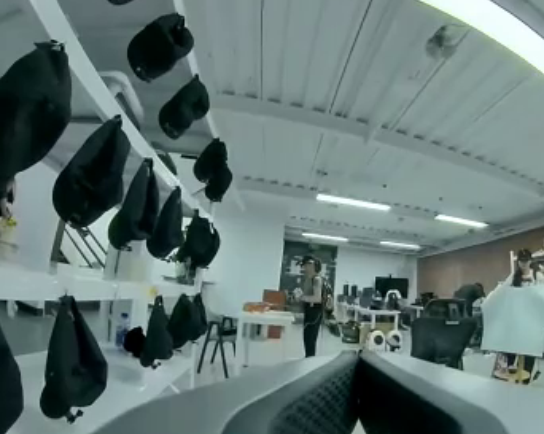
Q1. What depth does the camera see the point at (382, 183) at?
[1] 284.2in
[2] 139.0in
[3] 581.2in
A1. [2]

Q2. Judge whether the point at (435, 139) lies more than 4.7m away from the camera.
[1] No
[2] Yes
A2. [1]

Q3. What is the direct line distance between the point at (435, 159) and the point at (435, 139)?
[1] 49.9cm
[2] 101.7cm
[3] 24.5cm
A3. [3]

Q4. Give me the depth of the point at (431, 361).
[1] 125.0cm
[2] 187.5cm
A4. [1]

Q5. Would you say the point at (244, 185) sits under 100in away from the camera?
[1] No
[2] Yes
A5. [1]

